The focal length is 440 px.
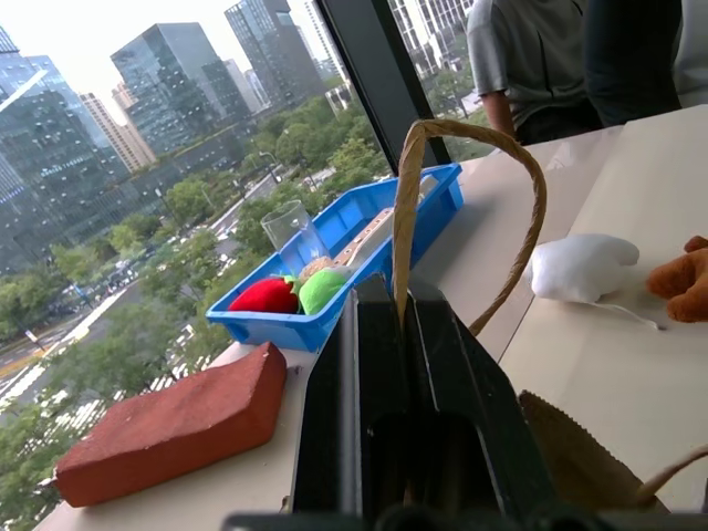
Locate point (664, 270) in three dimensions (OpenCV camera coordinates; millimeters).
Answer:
(208, 0, 287)

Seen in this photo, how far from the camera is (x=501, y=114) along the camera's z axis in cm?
107.0

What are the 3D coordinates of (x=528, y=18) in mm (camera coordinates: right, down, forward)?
(411, -596, 1010)

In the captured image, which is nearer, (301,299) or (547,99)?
(301,299)

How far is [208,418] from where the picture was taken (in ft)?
1.252

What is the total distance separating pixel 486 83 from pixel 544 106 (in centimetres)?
15.9

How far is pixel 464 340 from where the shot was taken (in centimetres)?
7.1

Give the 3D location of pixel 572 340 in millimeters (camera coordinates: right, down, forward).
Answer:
(160, 51, 317)

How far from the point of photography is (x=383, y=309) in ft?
0.245

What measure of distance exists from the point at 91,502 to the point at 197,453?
148mm

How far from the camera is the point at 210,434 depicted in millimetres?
372

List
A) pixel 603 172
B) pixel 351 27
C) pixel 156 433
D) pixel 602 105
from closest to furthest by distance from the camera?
pixel 156 433
pixel 603 172
pixel 602 105
pixel 351 27

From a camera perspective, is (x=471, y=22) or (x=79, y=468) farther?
(x=471, y=22)

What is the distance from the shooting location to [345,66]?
1088 millimetres

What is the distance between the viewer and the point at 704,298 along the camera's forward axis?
10.01 inches

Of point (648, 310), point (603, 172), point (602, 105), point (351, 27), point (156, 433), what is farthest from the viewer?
point (351, 27)

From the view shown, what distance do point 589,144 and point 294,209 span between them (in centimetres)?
42.8

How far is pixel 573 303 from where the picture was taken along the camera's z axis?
34.6cm

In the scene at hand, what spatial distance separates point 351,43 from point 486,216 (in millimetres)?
692

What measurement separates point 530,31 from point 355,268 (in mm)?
886

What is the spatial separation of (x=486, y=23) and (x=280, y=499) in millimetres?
1077

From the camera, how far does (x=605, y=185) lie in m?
0.476

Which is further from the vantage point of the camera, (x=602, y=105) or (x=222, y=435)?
(x=602, y=105)
